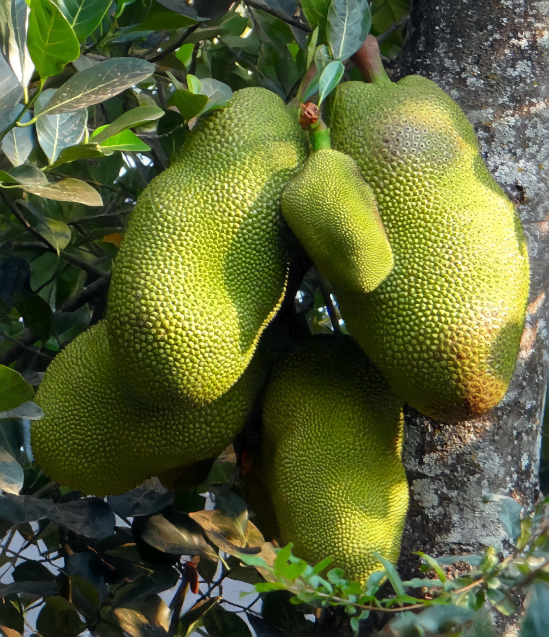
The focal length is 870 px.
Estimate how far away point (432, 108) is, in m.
1.062
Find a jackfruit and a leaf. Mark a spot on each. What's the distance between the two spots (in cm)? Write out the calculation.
Jackfruit: pixel (433, 249), depth ≈ 100.5 cm
Leaf: pixel (98, 84), depth ≈ 102.0 cm
Difference in the image plane ≈ 43.5 cm
Depth difference = 102.0 - 100.5 = 1.5 cm
Straight-line distance = √(difference in the image plane² + depth difference²) = √(43.5² + 1.5²) = 43.5 cm
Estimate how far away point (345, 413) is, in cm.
111.9
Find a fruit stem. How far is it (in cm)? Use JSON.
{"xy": [370, 62], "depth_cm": 112.9}
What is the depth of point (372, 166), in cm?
104.4
